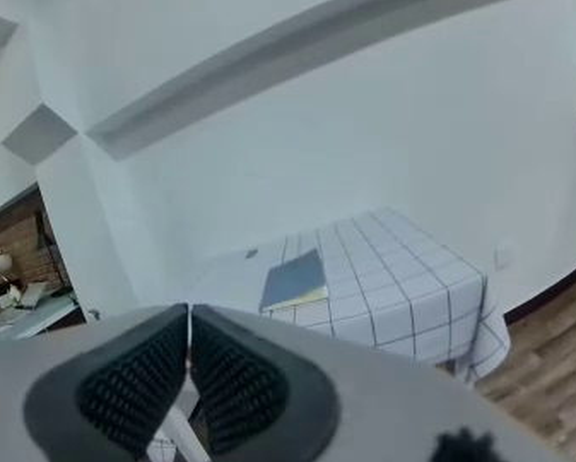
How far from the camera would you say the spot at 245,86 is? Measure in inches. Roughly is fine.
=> about 35 in
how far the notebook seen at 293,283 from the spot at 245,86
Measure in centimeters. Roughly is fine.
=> about 74 cm
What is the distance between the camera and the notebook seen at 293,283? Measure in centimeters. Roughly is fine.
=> about 65 cm
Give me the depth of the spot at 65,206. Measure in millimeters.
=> about 878 mm
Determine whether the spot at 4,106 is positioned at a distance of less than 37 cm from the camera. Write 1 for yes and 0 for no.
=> 0
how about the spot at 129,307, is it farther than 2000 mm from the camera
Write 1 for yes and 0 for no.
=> 0
